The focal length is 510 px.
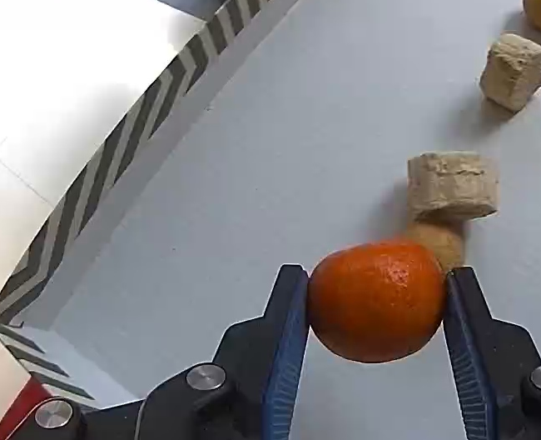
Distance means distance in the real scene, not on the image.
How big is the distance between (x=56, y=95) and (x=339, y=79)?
123.4 cm

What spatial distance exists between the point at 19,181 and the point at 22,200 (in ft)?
0.18

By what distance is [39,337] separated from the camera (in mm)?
170

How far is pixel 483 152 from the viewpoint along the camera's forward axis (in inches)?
7.22

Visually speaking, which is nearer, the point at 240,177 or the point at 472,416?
the point at 472,416

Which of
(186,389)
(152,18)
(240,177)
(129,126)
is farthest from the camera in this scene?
(152,18)

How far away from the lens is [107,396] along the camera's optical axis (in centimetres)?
16.3

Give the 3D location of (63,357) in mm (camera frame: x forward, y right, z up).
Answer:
(168, -75, -49)

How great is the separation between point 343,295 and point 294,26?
147 mm

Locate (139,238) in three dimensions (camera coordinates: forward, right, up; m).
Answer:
(0.192, -0.050, -0.008)

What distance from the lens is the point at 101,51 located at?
4.193 ft

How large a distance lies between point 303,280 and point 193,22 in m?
1.28

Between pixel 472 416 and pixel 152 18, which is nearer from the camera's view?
pixel 472 416

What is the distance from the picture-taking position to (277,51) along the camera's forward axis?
212mm

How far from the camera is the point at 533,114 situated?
0.19 m

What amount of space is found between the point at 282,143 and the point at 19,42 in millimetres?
1460

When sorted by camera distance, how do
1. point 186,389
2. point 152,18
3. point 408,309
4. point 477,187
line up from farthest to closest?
point 152,18, point 477,187, point 408,309, point 186,389

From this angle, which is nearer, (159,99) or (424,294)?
(424,294)

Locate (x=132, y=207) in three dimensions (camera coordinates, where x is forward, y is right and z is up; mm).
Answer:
(196, -54, 4)

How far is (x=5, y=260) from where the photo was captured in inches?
43.57

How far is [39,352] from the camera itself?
157 mm

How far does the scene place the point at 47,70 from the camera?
1.28 meters

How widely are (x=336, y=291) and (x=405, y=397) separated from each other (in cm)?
7.2
